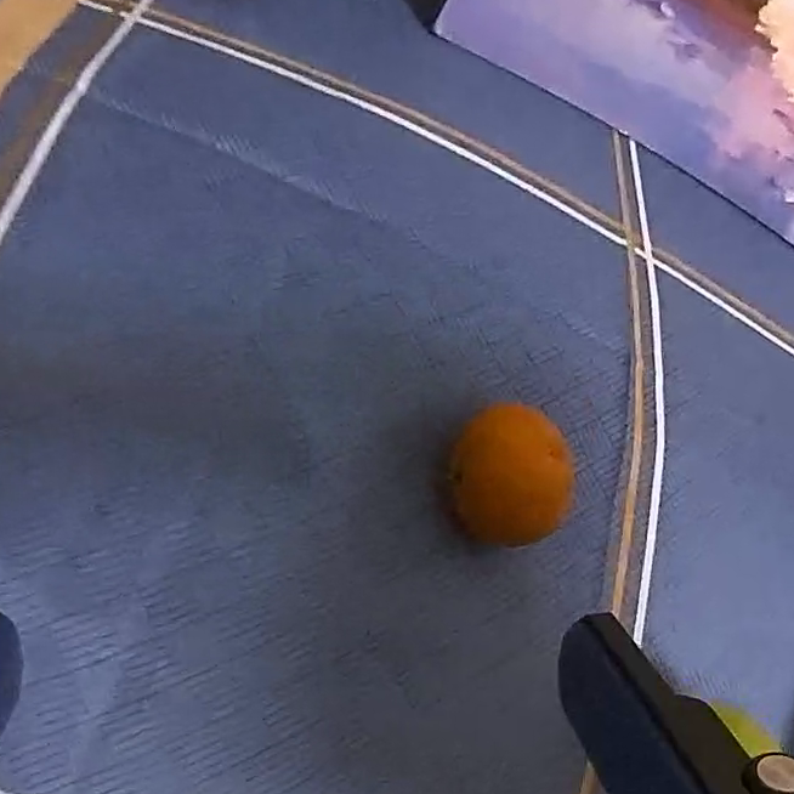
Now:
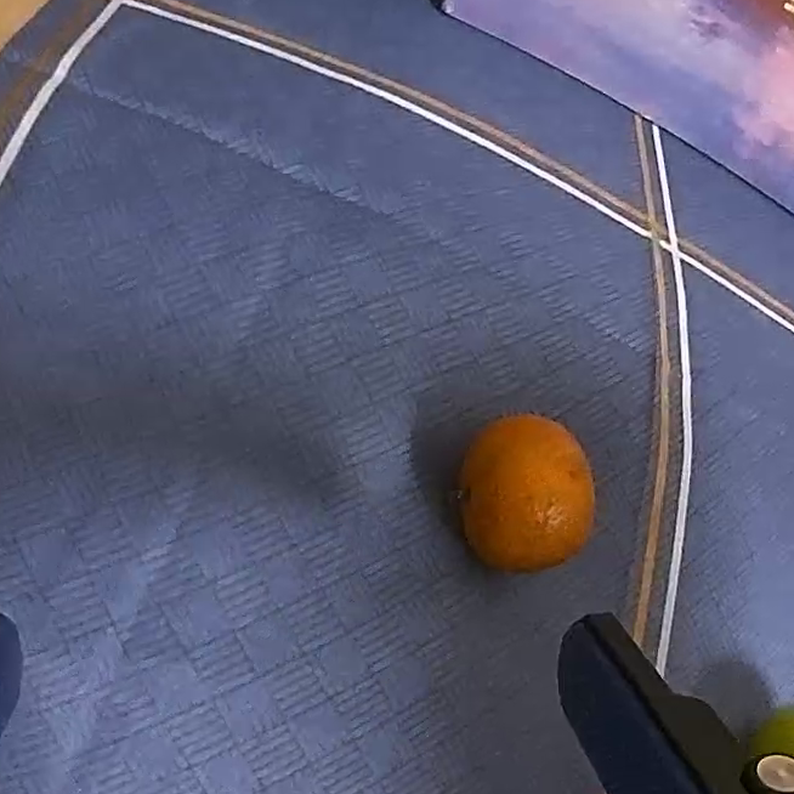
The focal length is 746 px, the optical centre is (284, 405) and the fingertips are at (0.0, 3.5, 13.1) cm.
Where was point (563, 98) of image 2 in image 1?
[546, 115]
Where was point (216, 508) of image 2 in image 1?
[231, 486]
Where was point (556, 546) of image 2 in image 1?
[538, 524]
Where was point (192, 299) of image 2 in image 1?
[205, 297]
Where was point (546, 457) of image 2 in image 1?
[529, 441]
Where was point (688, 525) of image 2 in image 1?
[662, 510]
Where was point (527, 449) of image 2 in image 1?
[512, 435]
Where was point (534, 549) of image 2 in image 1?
[518, 525]
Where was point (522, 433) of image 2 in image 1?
[507, 420]
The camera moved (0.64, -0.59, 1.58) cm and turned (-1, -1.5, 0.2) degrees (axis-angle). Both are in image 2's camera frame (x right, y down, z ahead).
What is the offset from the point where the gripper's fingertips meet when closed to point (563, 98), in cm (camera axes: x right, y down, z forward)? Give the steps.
In image 1: (546, 115)
Lens distortion: too large to triangulate
Estimated depth ≈ 24.6 cm
Right of the camera ≈ 10.4 cm
Down from the camera ≈ -11.4 cm
From the fingertips = (right, down, depth) − fingertips = (10.4, -11.4, 24.6) − (0.0, 3.5, 13.1) = (10.4, -14.9, 11.5) cm
Is that point where the fingertips would close? no
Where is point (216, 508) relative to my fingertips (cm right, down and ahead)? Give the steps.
In image 1: (231, 486)
Lens distortion: small
Corrected for the turn = (231, 486) rotated by (1, 1.5, -0.2) degrees = (251, 473)
Shift in x = 251 − 216 = 35 px
Pixels from centre = 251 − 284 = -33 px
Depth = (focal length × move right − pixels from centre × move ahead) / shift = (746 × 0.64 − (-33) × 1.58) / 35 = (477.44 − (-52.14)) / 35 = 529.58 / 35 = 15.1 cm
Right of the camera = (x − centre x) × depth / focal length = (216 − 284) × 15.1 / 746 = -1.4 cm
Down from the camera = (y − centre y) × depth / focal length = (508 − 405) × 15.1 / 746 = 2.1 cm
From the fingertips = (right, down, depth) − fingertips = (-1.4, 2.1, 15.1) − (0.0, 3.5, 13.1) = (-1.4, -1.4, 2.0) cm
Is that point where the fingertips would close? no
